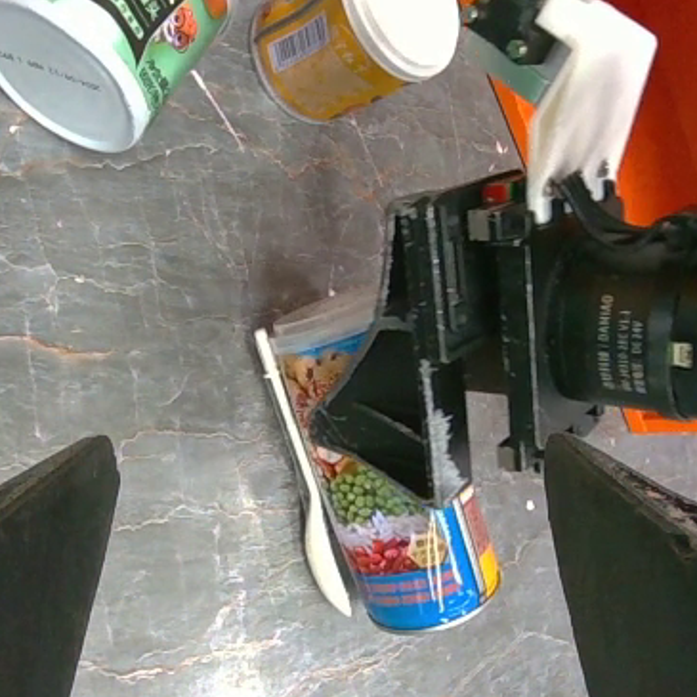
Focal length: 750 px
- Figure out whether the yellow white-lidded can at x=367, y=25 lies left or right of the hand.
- right
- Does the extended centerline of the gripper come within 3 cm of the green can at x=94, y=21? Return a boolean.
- false
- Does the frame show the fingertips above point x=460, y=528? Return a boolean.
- true
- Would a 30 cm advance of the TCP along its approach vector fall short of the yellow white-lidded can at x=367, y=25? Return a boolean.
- false
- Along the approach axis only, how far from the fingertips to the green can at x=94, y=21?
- 143 mm
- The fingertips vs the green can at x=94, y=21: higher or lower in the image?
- lower
